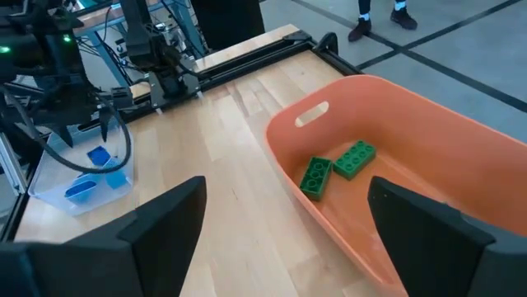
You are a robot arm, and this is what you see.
fingertip-to-green block at x=359, y=155 distance: 321 mm.
